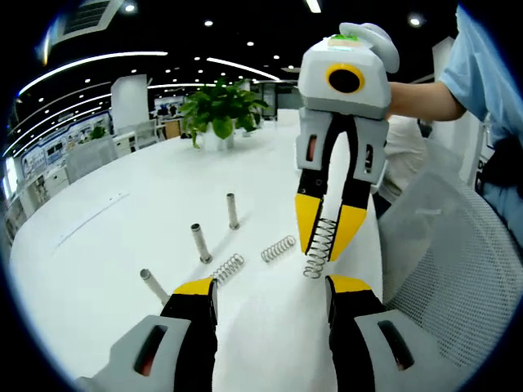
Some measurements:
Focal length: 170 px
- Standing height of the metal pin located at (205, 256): 0.058 m.
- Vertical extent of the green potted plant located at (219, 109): 0.250 m.
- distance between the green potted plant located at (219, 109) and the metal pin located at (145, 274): 0.569 m.
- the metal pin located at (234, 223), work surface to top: 0.058 m.
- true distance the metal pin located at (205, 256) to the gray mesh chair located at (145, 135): 3.116 m.
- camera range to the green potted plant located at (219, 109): 0.534 m.
